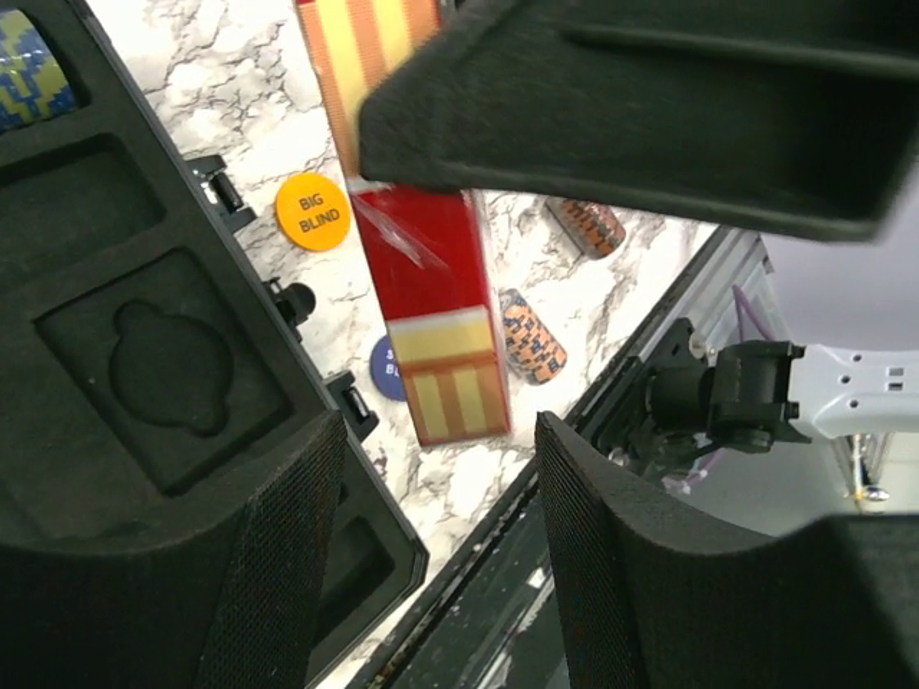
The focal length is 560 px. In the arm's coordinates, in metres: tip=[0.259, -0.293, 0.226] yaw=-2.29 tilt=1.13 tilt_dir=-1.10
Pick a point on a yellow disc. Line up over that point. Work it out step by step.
Yellow disc: pixel (310, 204)
Spot straight below the gripper: (252, 421)
Offset right in the image ~ 0.044 m
Offset up in the image ~ 0.135 m
Image right, in the arm's axes = (cos(yaw), sin(yaw)) = (cos(-2.29), sin(-2.29)) = (-0.659, -0.752)
Image up, in the arm's axes = (-sin(yaw), cos(yaw)) = (0.752, -0.659)
Move = offset right * image right + offset up * image up = 0.044 * (-0.659, -0.752) + 0.135 * (0.752, -0.659) = (0.073, -0.122) m
Target = tip + move = (0.259, -0.293) + (0.073, -0.122) = (0.332, -0.415) m
Length of the move = sqrt(0.073**2 + (-0.122)**2) = 0.142 m
Already lined up (within 0.02 m)? 0.142 >= 0.02, so no
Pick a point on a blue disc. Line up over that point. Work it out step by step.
Blue disc: pixel (384, 373)
Spot straight below the gripper: (252, 421)
Offset right in the image ~ 0.102 m
Offset up in the image ~ 0.032 m
Image right, in the arm's axes = (cos(yaw), sin(yaw)) = (cos(-2.29), sin(-2.29)) = (-0.659, -0.752)
Image up, in the arm's axes = (-sin(yaw), cos(yaw)) = (0.752, -0.659)
Move = offset right * image right + offset up * image up = 0.102 * (-0.659, -0.752) + 0.032 * (0.752, -0.659) = (-0.043, -0.098) m
Target = tip + move = (0.259, -0.293) + (-0.043, -0.098) = (0.216, -0.391) m
Length of the move = sqrt((-0.043)**2 + (-0.098)**2) = 0.107 m
Already lined up (within 0.02 m)? 0.107 >= 0.02, so no
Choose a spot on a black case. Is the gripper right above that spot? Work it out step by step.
Black case: pixel (122, 272)
Spot straight below the gripper: (252, 421)
Offset right in the image ~ -0.060 m
Offset up in the image ~ 0.063 m
Image right, in the arm's axes = (cos(yaw), sin(yaw)) = (cos(-2.29), sin(-2.29)) = (-0.659, -0.752)
Image up, in the arm's axes = (-sin(yaw), cos(yaw)) = (0.752, -0.659)
Move = offset right * image right + offset up * image up = -0.060 * (-0.659, -0.752) + 0.063 * (0.752, -0.659) = (0.087, 0.004) m
Target = tip + move = (0.259, -0.293) + (0.087, 0.004) = (0.346, -0.289) m
Length of the move = sqrt(0.087**2 + 0.004**2) = 0.087 m
Lined up (within 0.02 m)? 0.087 >= 0.02, so no
